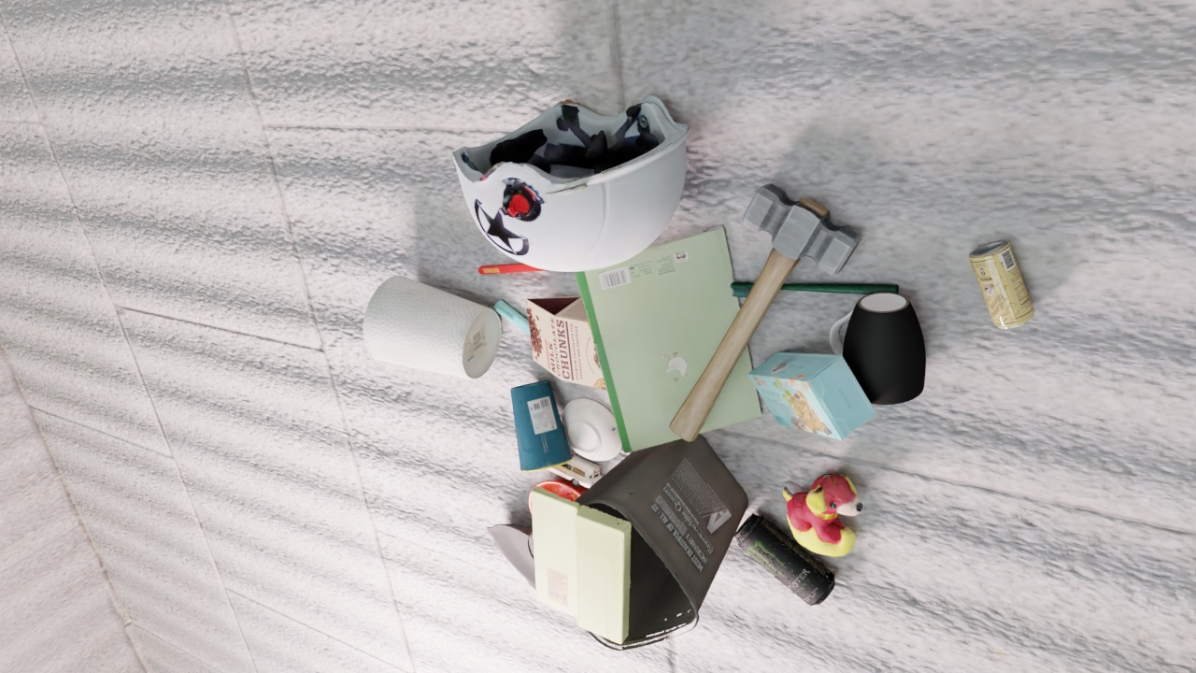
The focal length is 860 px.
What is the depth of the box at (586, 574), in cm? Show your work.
Endpoints: (535, 488), (624, 642)
Physical span ~ 21.5 cm
Apparent span = sqrt((624 - 535)**2 + (642 - 488)**2) = 178 px
Distance from the camera = focal length * physical span / apparent span = 860 * 21.5 / 178 = 103.9 cm
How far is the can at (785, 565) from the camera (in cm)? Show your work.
Endpoints: (742, 524), (829, 594)
Physical span ~ 14.7 cm
Apparent span = sqrt((829 - 742)**2 + (594 - 524)**2) = 112 px
Distance from the camera = focal length * physical span / apparent span = 860 * 14.7 / 112 = 112.9 cm
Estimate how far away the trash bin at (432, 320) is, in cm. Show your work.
Endpoints: (365, 310), (496, 353)
Physical span ~ 20.1 cm
Apparent span = sqrt((496 - 365)**2 + (353 - 310)**2) = 138 px
Distance from the camera = focal length * physical span / apparent span = 860 * 20.1 / 138 = 125.3 cm
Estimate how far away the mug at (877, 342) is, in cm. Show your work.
Endpoints: (877, 292), (877, 404)
Physical span ~ 12.0 cm
Apparent span = 404 - 292 = 112 px
Distance from the camera = focal length * physical span / apparent span = 860 * 12.0 / 112 = 92.1 cm
